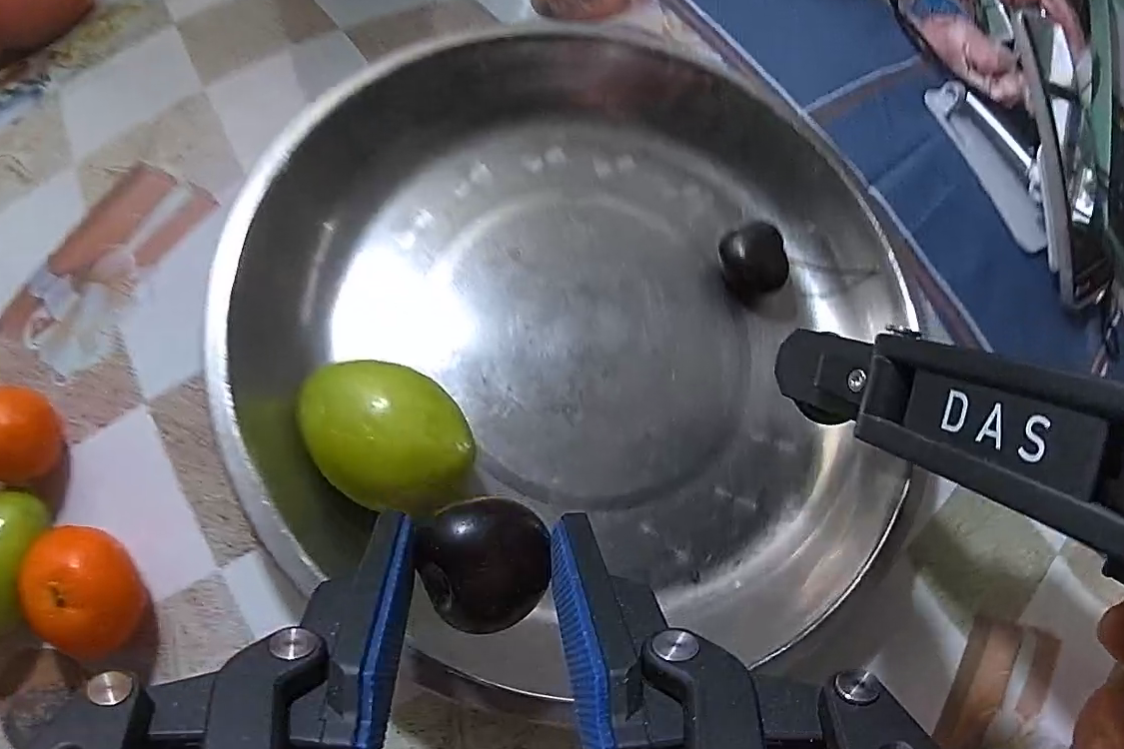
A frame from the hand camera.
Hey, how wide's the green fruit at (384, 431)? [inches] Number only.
2.0
